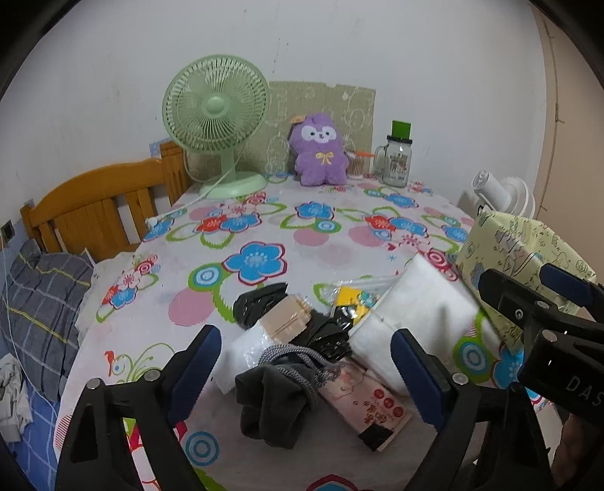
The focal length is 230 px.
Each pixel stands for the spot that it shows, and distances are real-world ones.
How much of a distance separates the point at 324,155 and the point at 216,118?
270 mm

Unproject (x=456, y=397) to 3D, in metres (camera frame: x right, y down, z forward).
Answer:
(0.051, 0.045, 0.056)

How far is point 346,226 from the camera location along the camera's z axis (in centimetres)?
37.7

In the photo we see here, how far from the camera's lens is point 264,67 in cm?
45.8

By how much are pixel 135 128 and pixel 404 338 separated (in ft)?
2.61

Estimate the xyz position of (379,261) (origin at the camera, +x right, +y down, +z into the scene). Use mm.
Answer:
(100, -3, 299)

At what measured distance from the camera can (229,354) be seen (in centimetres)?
15.7

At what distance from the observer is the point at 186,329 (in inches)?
8.02

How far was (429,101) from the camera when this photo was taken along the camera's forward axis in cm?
54.8

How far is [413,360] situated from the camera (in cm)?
8.2

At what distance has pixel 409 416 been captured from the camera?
0.443ft

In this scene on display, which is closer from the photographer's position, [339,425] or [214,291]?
[339,425]

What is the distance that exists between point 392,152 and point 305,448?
0.63 m

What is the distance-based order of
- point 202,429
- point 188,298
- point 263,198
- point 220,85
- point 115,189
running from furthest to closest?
point 115,189, point 263,198, point 220,85, point 188,298, point 202,429

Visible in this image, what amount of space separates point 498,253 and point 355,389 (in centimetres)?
20.9

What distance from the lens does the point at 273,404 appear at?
0.367 feet

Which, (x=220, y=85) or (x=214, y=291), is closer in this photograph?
(x=214, y=291)

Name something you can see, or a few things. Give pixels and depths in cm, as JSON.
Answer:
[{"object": "table", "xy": [264, 242], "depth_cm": 33.6}, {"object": "grey sock", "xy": [272, 400], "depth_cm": 11.2}]
